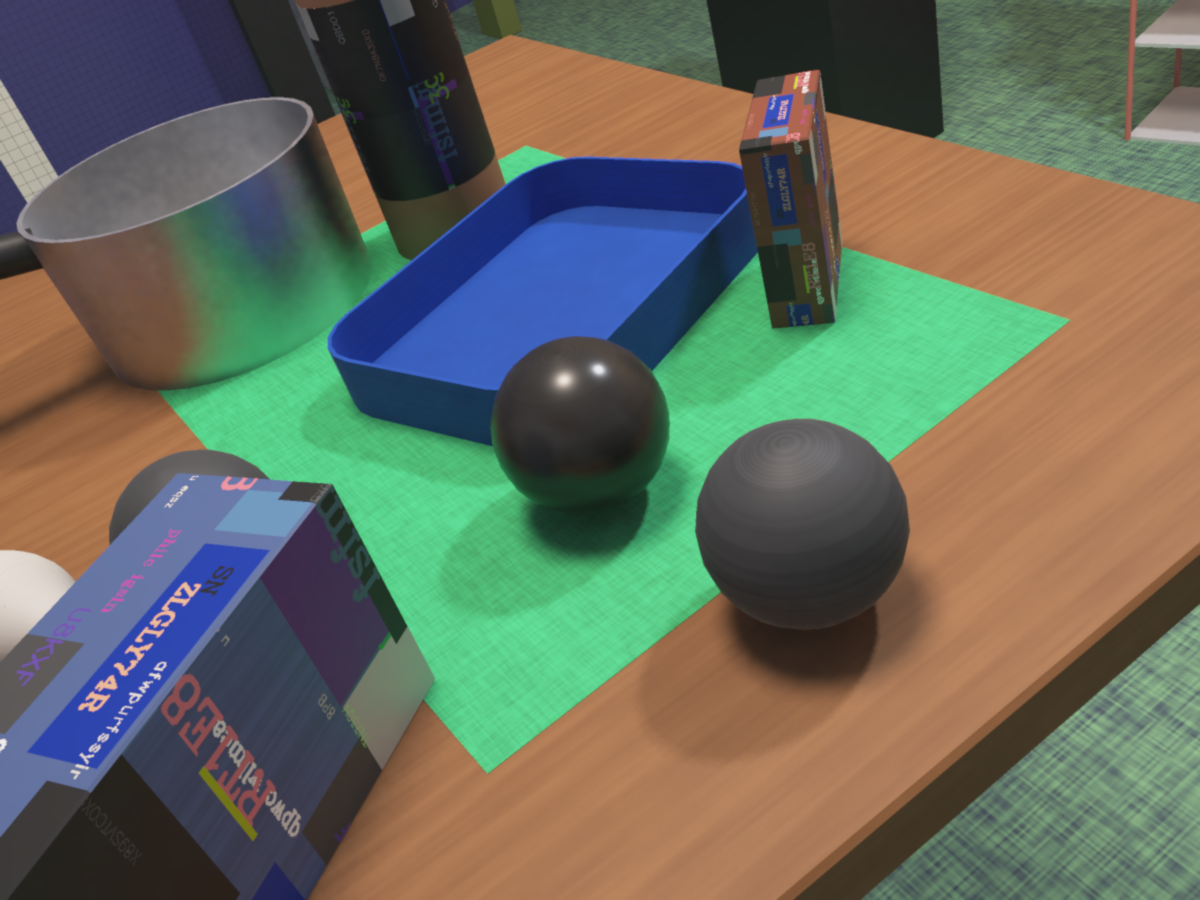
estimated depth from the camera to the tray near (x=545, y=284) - 23 inches
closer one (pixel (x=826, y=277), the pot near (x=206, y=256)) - pixel (x=826, y=277)
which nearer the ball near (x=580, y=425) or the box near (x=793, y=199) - the ball
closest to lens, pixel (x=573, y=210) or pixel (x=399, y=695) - pixel (x=399, y=695)
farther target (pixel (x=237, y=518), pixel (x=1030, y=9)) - pixel (x=1030, y=9)
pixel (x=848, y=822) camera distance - 12 inches
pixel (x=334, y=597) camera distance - 13 inches
